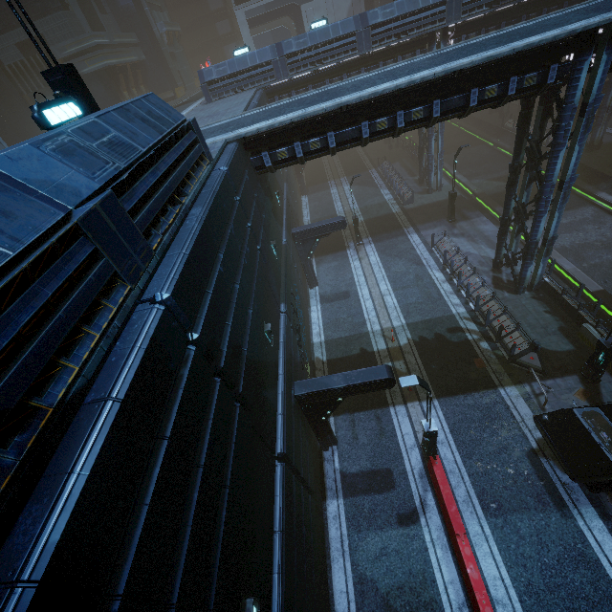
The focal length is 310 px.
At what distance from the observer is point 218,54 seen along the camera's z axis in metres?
52.0

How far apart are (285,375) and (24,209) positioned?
8293mm

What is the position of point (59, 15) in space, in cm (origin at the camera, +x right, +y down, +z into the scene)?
(-2056, -2423, 2555)

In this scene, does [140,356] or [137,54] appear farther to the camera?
[137,54]

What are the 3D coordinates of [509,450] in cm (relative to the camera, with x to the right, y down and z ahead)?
(819, 584, 1234)

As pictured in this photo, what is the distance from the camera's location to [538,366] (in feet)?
46.5

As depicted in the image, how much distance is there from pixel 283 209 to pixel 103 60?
2366 centimetres

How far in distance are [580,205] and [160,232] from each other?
3110 cm

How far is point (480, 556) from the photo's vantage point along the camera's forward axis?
10352 mm

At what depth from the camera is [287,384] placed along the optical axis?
1048 cm

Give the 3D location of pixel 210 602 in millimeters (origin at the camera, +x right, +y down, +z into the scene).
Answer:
(-1278, 3987, 4109)

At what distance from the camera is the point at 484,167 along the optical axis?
32.5 m

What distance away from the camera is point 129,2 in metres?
31.8

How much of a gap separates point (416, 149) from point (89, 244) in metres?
40.8

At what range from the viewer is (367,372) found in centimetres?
1088

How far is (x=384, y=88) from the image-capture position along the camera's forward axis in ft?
34.3

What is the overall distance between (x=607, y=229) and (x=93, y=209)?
97.8 feet

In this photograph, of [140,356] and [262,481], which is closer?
[140,356]

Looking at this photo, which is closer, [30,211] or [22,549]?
[22,549]

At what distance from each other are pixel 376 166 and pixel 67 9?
3243cm

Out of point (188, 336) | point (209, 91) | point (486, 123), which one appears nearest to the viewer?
point (188, 336)

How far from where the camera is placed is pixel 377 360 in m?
17.1

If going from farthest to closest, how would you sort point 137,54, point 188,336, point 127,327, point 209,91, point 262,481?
point 137,54 > point 209,91 > point 262,481 > point 188,336 > point 127,327
